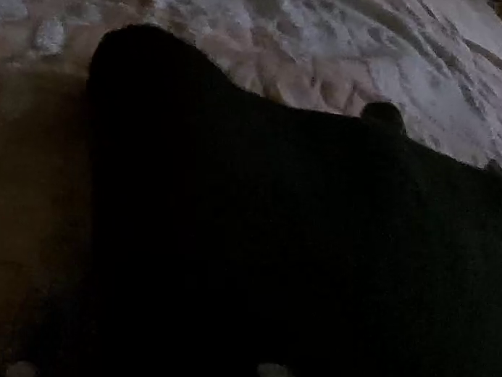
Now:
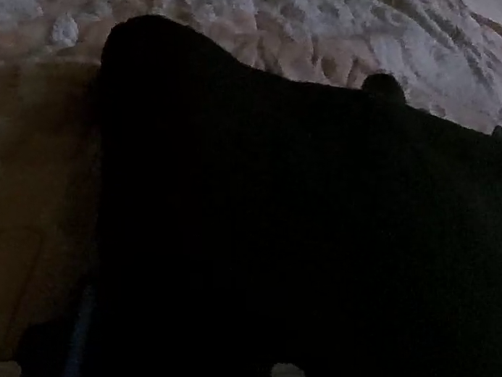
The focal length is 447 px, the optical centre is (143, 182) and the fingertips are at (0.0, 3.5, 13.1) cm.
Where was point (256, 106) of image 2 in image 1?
[255, 130]
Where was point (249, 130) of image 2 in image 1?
[249, 160]
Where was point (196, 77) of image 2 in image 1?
[194, 99]
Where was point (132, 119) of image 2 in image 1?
[122, 143]
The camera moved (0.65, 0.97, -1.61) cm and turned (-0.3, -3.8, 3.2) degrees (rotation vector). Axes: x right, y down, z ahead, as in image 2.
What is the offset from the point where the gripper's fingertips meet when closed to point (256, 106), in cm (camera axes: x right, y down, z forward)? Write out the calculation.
Same point in image 1: (255, 130)
Lens distortion: small
With the camera's turn undone = (255, 130) rotated by (0.3, 3.8, -3.2) degrees = (284, 119)
Parallax in x = 284 - 256 = 28 px
Pixels from centre = 284 - 143 = 141 px
Depth = (focal length * move right - pixels from centre * move ahead) / parallax = (447 * 0.65 - 141 * (-1.61)) / 28 = (290.55 - (-227.01)) / 28 = 517.56 / 28 = 18.5 cm
Right of the camera = (x - centre x) * depth / focal length = (256 - 143) * 18.5 / 447 = 4.7 cm
Down from the camera = (y - centre y) * depth / focal length = (106 - 182) * 18.5 / 447 = -3.1 cm
Offset = (right, down, depth) - fingertips = (4.7, -3.1, 18.5) - (0.0, 3.5, 13.1) = (4.7, -6.6, 5.4) cm
Would closing now pinch that exact spot? no
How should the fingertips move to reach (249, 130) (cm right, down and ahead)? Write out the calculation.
Same point in image 1: (249, 160)
Lens distortion: small
With the camera's turn undone = (249, 160) rotated by (0.3, 3.8, -3.2) degrees = (279, 150)
Parallax in x = 279 - 249 = 30 px
Pixels from centre = 279 - 143 = 136 px
Depth = (focal length * move right - pixels from centre * move ahead) / parallax = (447 * 0.65 - 136 * (-1.61)) / 30 = (290.55 - (-218.96)) / 30 = 509.51 / 30 = 17.0 cm
Right of the camera = (x - centre x) * depth / focal length = (249 - 143) * 17.0 / 447 = 4.0 cm
Down from the camera = (y - centre y) * depth / focal length = (130 - 182) * 17.0 / 447 = -2.0 cm
Offset = (right, down, depth) - fingertips = (4.0, -2.0, 17.0) - (0.0, 3.5, 13.1) = (4.0, -5.5, 3.9) cm
Would closing now pinch that exact spot? no
